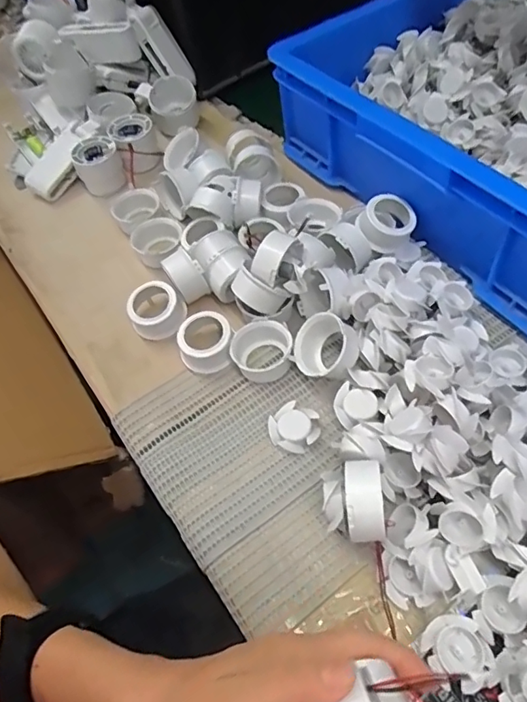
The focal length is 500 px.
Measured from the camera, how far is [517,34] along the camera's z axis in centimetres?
52.7

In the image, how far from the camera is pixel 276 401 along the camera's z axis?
0.428 metres

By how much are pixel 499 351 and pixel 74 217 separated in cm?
48.3

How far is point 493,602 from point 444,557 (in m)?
0.041

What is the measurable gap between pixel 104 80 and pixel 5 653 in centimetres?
64.0

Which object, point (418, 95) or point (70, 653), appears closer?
point (70, 653)

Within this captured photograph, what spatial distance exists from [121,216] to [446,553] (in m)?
0.468

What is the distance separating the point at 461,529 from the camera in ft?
1.087

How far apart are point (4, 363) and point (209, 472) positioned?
810mm

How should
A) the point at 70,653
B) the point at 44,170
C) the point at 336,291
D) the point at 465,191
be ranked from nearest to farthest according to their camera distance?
the point at 70,653 < the point at 465,191 < the point at 336,291 < the point at 44,170

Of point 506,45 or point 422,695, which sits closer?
point 422,695

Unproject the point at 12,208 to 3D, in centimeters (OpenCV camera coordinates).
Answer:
(-30.4, -17.2, 60.6)

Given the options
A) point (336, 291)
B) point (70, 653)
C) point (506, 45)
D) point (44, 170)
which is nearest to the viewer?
point (70, 653)

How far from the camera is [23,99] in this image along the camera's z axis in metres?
0.678

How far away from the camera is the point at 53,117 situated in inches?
27.22

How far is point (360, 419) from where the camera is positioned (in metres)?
0.383

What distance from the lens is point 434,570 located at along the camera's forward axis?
322 mm

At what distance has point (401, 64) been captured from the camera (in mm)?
556

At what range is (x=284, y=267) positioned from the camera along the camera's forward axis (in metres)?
0.434

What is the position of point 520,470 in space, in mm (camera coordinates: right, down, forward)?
(165, 77, 323)

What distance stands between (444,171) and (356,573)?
1.012 ft

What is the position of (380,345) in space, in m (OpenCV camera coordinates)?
(0.092, -0.004, 0.396)

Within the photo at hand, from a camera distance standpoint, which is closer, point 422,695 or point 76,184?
point 422,695
